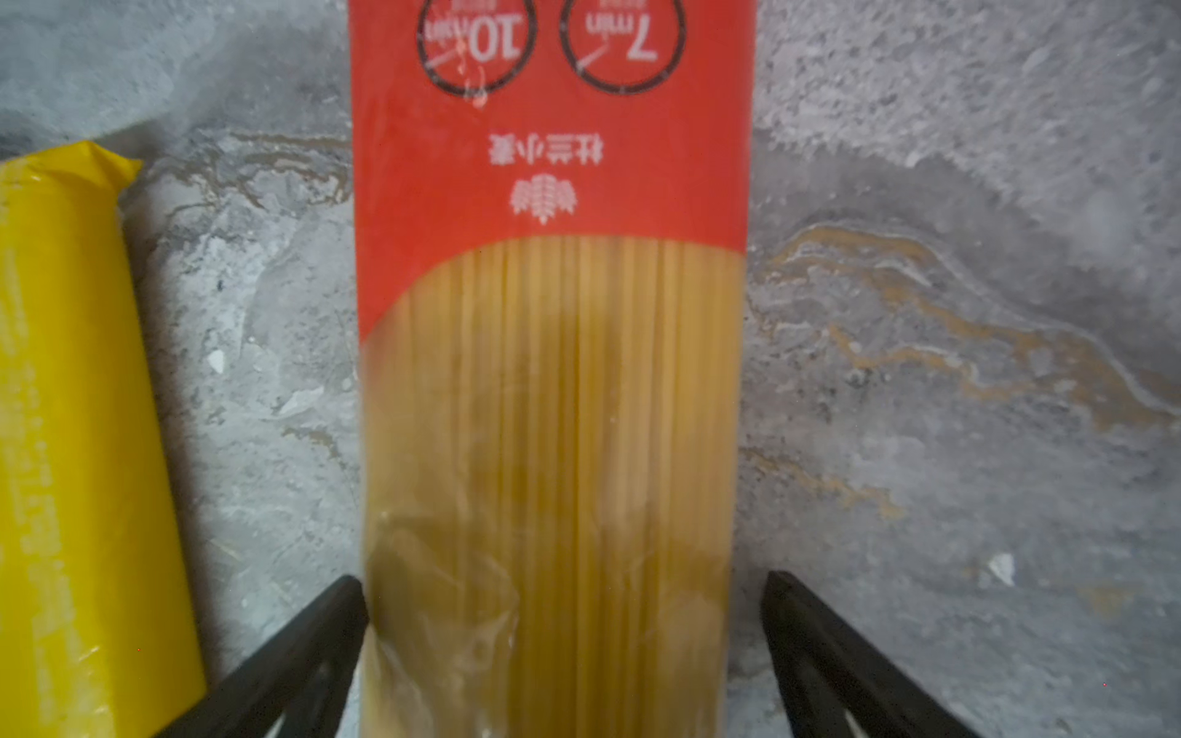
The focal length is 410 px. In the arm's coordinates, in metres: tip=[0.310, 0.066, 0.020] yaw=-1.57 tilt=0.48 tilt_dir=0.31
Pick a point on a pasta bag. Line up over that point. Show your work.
Pasta bag: at (551, 126)
Where the gripper would land: (556, 597)
Gap right in the picture ≈ 0.004 m
Gap up in the picture ≈ 0.087 m
Picture right, in the arm's axes = (cos(yaw), sin(yaw)) = (cos(-1.57), sin(-1.57)) = (0.001, -1.000)
Picture up, in the arm's axes = (-sin(yaw), cos(yaw)) = (1.000, 0.001)
Move = gap right × picture right + gap up × picture up = 0.004 × (0.001, -1.000) + 0.087 × (1.000, 0.001) = (0.087, -0.004) m
New position = tip + move = (0.310, 0.066) + (0.087, -0.004) = (0.397, 0.062) m
Length of the move = √(0.087² + (-0.004)²) = 0.087 m
Lined up before the move (within 0.02 m)? 0.087 ≥ 0.02, so no
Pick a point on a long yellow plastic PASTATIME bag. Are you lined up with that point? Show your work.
Long yellow plastic PASTATIME bag: at (100, 654)
Where the gripper would land: (556, 597)
Gap right in the picture ≈ -0.109 m
Gap up in the picture ≈ -0.015 m
Picture right, in the arm's axes = (cos(yaw), sin(yaw)) = (cos(-1.57), sin(-1.57)) = (0.001, -1.000)
Picture up, in the arm's axes = (-sin(yaw), cos(yaw)) = (1.000, 0.001)
Move = gap right × picture right + gap up × picture up = -0.109 × (0.001, -1.000) + (-0.015) × (1.000, 0.001) = (-0.015, 0.109) m
New position = tip + move = (0.310, 0.066) + (-0.015, 0.109) = (0.295, 0.175) m
Length of the move = √((-0.015)² + 0.109²) = 0.110 m
Lined up (within 0.02 m)? 0.110 ≥ 0.02, so no
